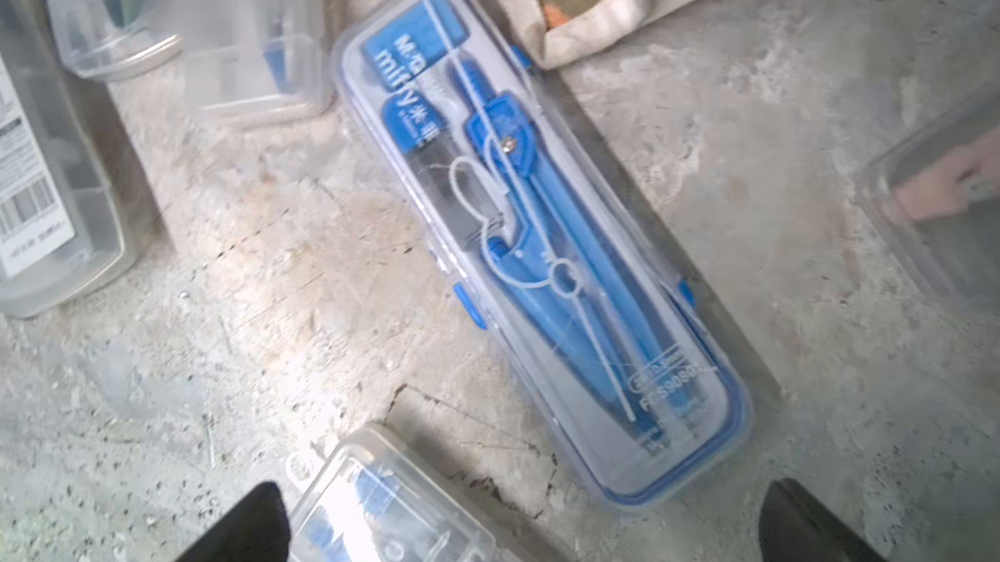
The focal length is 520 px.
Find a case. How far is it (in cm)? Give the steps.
Pixel: (562, 279)
Edges: (377, 11), (697, 473)
Size in pixels = √((697 - 377)² + (473 - 11)²) = 562 px
Physical size ≈ 16.5 cm
Distance = focal length · physical size / size in pixels = 520 · 16.5 / 562 = 15.3 cm
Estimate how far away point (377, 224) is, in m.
0.176
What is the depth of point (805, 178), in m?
0.165
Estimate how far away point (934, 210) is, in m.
0.160
